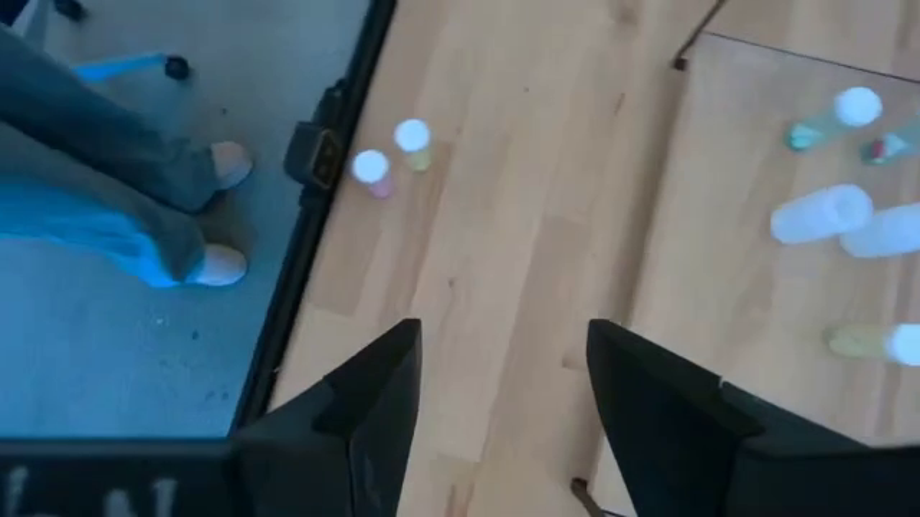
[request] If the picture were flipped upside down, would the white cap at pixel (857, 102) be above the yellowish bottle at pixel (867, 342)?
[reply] No
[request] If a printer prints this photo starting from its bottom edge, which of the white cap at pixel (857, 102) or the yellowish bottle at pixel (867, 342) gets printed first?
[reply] The yellowish bottle
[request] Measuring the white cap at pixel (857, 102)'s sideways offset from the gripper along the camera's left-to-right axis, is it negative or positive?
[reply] Positive
